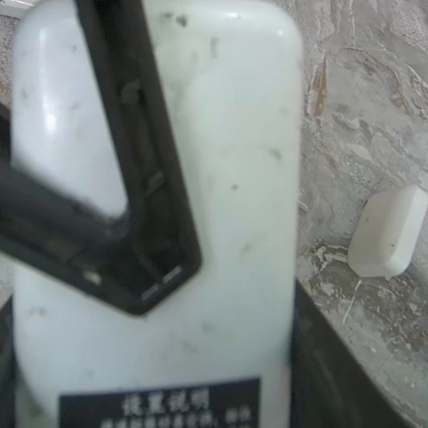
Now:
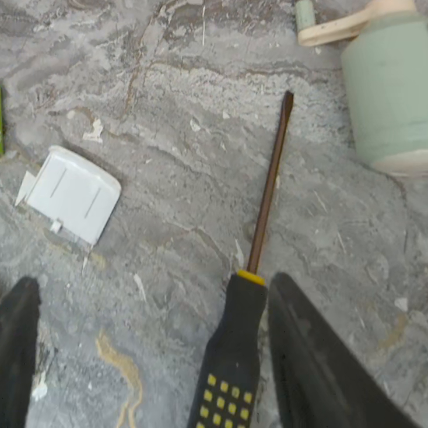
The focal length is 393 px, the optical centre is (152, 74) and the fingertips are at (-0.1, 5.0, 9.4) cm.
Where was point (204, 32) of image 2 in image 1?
[349, 309]
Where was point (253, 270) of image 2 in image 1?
out of view
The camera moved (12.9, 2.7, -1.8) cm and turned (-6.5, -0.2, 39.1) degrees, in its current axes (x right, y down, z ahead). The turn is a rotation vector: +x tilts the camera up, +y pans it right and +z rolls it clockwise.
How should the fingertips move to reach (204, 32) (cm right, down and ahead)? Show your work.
In image 1: (349, 309)
Lens distortion: small
Corrected for the turn = (349, 309) rotated by (6.5, 0.2, -39.1) degrees = (430, 89)
Shift in x = 430 − 204 = 226 px
Pixels from centre = 430 − 152 = 278 px
Depth = (focal length × move right − pixels from centre × move ahead) ÷ shift = (393 × 12.9 − 278 × (-1.8)) ÷ 226 = (5069.7 − (-500.4)) ÷ 226 = 5570.1 ÷ 226 = 24.6 cm
Right of the camera = (x − centre x) × depth ÷ focal length = (204 − 152) × 24.6 ÷ 393 = 3.3 cm
Down from the camera = (y − centre y) × depth ÷ focal length = (32 − 74) × 24.6 ÷ 393 = -2.6 cm
Offset = (right, down, depth) − fingertips = (3.3, -2.6, 24.6) − (-0.1, 5.0, 9.4) = (3.4, -7.6, 15.2) cm
Between the fingers? no
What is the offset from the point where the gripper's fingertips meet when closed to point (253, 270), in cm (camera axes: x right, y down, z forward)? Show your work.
In image 1: out of view, so can't triangulate
Estimated depth ≈ 19.5 cm
Right of the camera ≈ 5.0 cm
Down from the camera ≈ 9.2 cm
Offset = (right, down, depth) − fingertips = (5.0, 9.2, 19.5) − (-0.1, 5.0, 9.4) = (5.1, 4.2, 10.1) cm
Between the fingers? no
